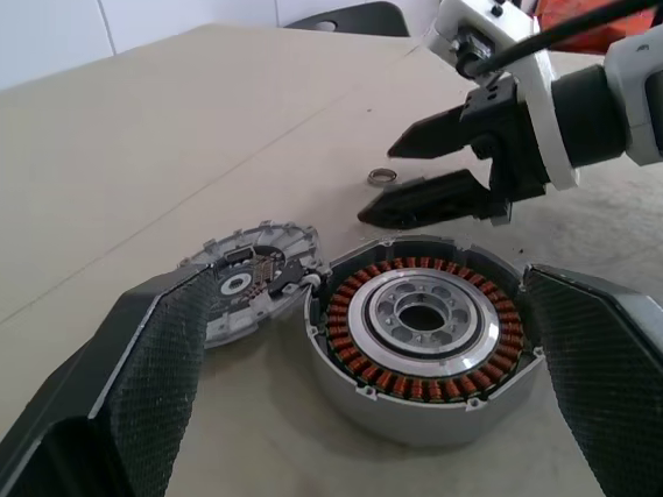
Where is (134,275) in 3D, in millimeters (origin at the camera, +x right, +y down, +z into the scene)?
(-101, 14, 233)

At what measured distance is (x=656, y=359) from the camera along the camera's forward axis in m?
0.06

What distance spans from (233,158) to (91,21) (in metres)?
0.41

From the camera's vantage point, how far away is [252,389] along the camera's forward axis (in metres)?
0.17

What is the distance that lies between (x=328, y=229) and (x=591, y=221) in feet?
0.47

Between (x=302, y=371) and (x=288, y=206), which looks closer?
(x=302, y=371)

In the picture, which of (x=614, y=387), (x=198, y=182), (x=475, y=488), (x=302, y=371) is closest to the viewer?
(x=614, y=387)

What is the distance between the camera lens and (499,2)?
7.38 inches

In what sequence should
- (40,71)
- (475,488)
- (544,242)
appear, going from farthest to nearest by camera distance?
(40,71), (544,242), (475,488)

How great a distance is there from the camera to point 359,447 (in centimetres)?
15.3

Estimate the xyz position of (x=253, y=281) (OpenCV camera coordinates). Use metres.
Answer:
(-0.034, 0.014, 0.200)

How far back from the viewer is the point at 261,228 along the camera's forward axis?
231mm

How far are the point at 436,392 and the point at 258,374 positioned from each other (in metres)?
0.07

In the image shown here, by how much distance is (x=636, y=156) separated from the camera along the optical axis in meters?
0.20

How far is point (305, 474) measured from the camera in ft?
0.48

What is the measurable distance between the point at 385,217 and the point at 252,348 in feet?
0.34

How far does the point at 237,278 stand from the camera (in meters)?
0.20

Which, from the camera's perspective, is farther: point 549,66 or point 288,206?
point 288,206

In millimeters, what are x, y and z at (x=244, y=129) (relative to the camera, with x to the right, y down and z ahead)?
(-73, -99, 379)

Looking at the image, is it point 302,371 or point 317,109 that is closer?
point 302,371

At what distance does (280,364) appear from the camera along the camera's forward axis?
18.1cm

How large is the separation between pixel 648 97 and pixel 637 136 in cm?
1.7

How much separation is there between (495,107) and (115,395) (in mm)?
194
